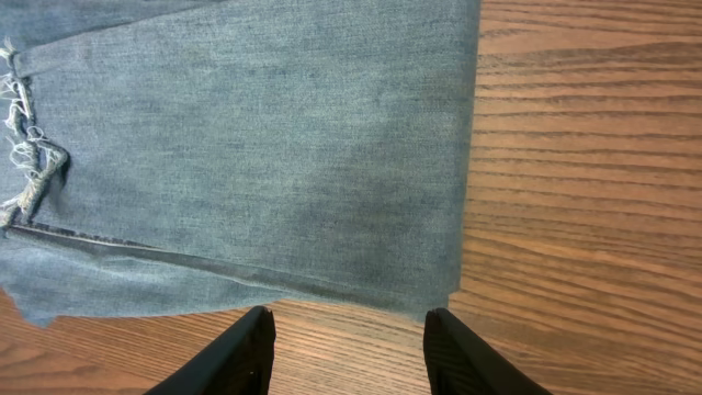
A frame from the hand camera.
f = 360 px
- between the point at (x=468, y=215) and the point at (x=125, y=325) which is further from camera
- the point at (x=125, y=325)
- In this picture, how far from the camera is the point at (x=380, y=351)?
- 242 mm
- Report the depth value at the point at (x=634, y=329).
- 211 mm
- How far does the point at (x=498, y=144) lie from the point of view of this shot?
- 210 mm
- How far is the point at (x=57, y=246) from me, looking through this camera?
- 275 mm
